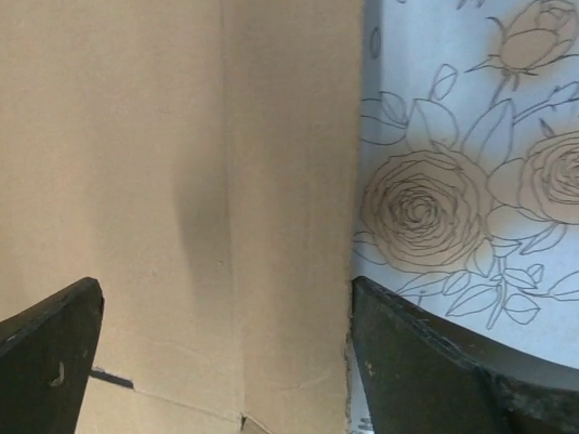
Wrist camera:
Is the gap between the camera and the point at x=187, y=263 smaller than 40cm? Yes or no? Yes.
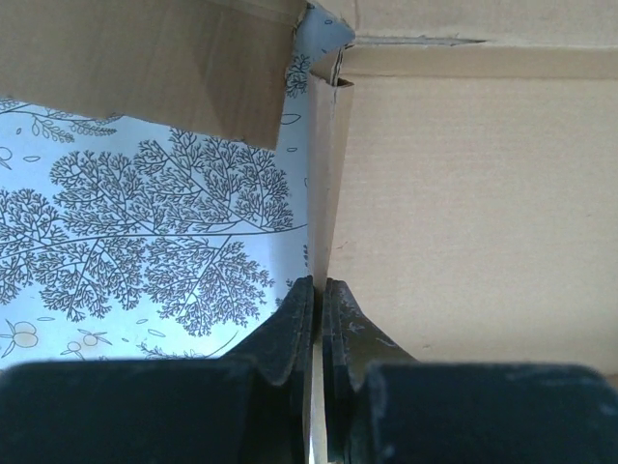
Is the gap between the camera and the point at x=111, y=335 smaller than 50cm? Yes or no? Yes.
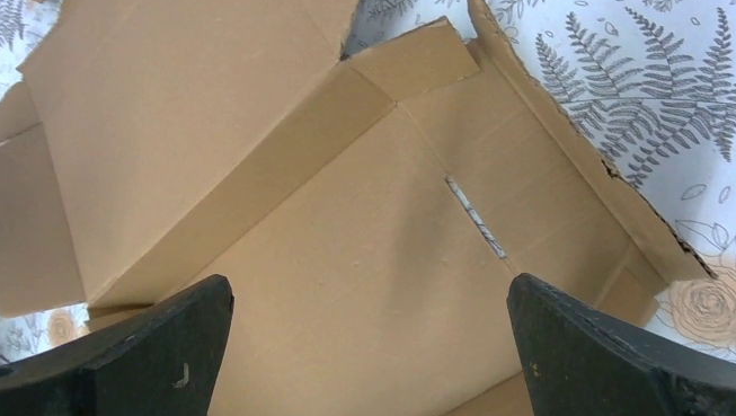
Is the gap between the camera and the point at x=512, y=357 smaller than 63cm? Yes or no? Yes.
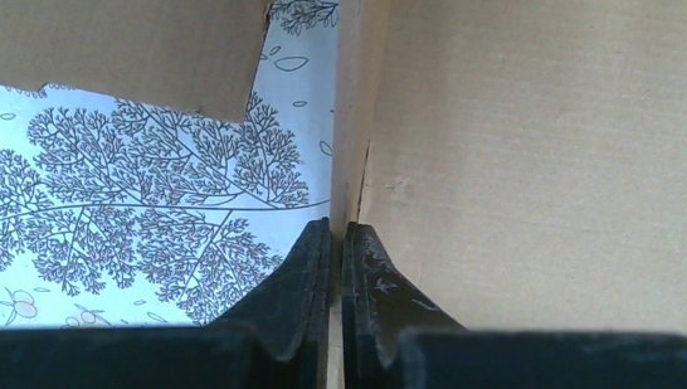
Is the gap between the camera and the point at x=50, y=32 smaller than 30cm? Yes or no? Yes.
